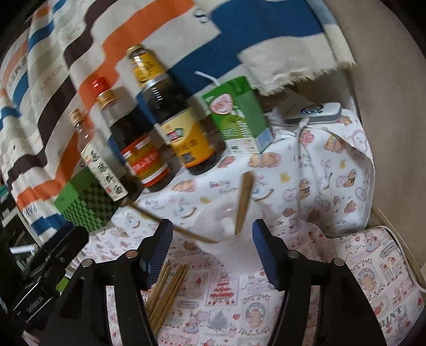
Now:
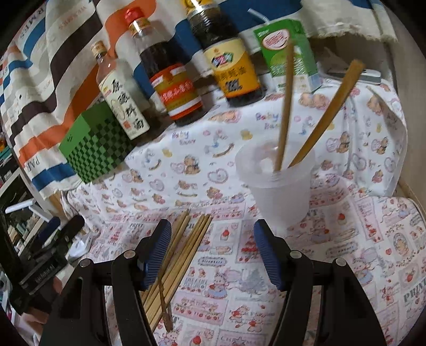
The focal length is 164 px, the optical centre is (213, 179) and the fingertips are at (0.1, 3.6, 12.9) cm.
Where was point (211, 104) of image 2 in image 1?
[177, 166]
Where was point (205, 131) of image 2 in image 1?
[170, 200]
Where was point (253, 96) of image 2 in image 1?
[208, 163]
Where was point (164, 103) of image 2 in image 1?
[136, 173]
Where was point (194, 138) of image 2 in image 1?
[162, 205]
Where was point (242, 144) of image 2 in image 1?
[204, 207]
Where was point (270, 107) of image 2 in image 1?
[222, 175]
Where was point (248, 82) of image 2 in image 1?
[200, 153]
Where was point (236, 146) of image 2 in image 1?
[199, 209]
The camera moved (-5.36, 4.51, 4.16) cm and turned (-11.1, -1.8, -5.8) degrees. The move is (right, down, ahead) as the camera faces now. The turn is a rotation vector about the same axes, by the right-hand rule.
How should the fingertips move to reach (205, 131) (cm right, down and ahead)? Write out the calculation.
In image 1: (170, 200)
Lens distortion: small
With the camera's turn undone = (170, 200) rotated by (11.1, 1.8, 5.8) degrees = (175, 164)
Parallax in y = 164 - 131 = 33 px
Pixels from centre = 164 - 179 = -15 px
Depth = (focal length * move down - pixels from centre * move ahead) / parallax = (164 * 4.51 - (-15) * 4.16) / 33 = (739.64 - (-62.4)) / 33 = 802.04 / 33 = 24.3 cm
Right of the camera: about -1.2 cm
Down from the camera: about -7.3 cm
Offset = (right, down, depth) - fingertips = (-1.2, -7.3, 24.3) - (0.1, 3.6, 12.9) = (-1.3, -10.9, 11.4) cm
Would closing now pinch that exact spot? no
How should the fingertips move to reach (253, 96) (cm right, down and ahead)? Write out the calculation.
In image 1: (208, 163)
Lens distortion: too large to triangulate
Depth by eye: about 20.7 cm
Right of the camera: about 5.7 cm
Down from the camera: about -11.8 cm
Offset = (right, down, depth) - fingertips = (5.7, -11.8, 20.7) - (0.1, 3.6, 12.9) = (5.6, -15.4, 7.8) cm
Would closing now pinch that exact spot? no
